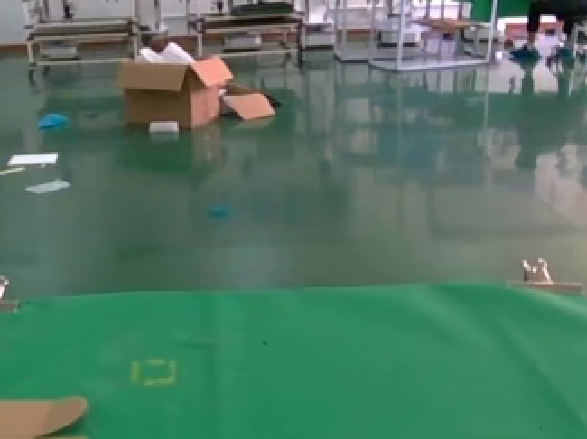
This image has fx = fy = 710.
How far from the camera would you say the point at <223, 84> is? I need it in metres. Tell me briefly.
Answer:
The z-distance from the camera to the point at <223, 84> is 4.365 metres.
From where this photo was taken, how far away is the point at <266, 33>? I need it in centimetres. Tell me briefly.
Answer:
The estimated depth of the point at <266, 33> from the camera is 695.9 centimetres.
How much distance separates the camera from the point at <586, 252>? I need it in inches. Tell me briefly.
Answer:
The camera sees the point at <586, 252> at a depth of 121.4 inches.
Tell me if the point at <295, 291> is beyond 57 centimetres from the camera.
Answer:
Yes
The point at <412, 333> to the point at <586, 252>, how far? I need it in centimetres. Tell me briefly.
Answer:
The straight-line distance between the point at <412, 333> and the point at <586, 252> is 261.2 centimetres.
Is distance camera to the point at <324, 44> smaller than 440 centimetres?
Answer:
No
